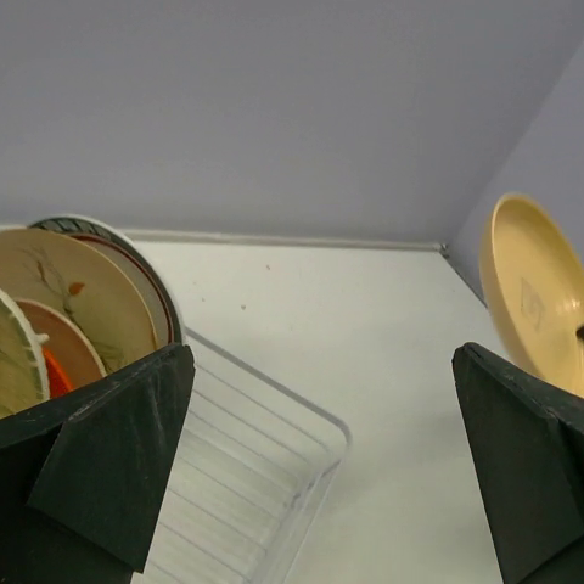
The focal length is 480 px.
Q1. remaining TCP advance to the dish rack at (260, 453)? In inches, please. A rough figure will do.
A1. ~5 in

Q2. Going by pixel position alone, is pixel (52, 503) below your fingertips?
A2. Yes

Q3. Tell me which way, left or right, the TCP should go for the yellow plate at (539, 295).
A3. Right

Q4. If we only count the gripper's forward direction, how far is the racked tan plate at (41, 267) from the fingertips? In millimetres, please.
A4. ~194 mm

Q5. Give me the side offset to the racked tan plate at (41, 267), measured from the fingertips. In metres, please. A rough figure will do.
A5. 0.25 m to the left

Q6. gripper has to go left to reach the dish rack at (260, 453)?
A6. Yes

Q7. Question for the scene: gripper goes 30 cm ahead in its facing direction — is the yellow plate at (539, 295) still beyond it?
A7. No

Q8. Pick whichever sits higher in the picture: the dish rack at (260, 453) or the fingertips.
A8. The fingertips

